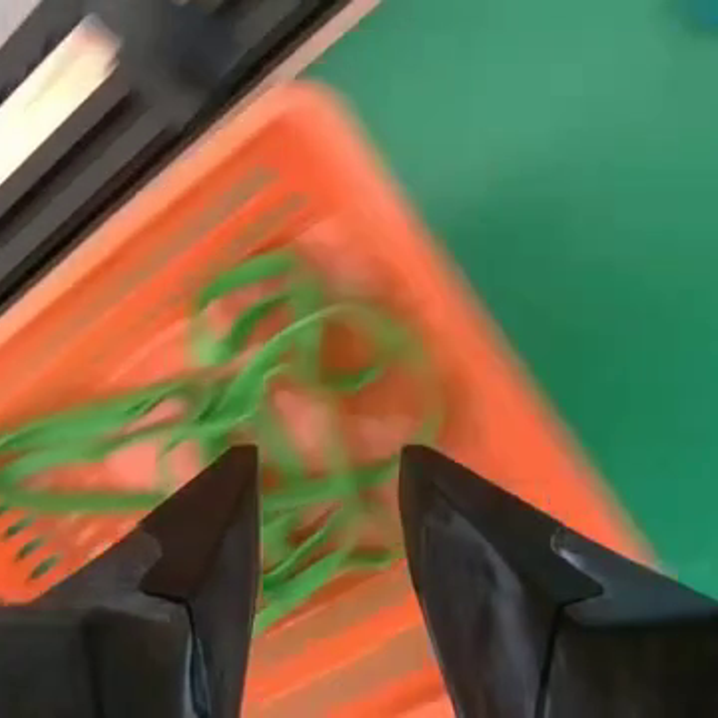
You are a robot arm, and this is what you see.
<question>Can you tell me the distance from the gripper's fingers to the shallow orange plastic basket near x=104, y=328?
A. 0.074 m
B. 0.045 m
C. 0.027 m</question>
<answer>A. 0.074 m</answer>
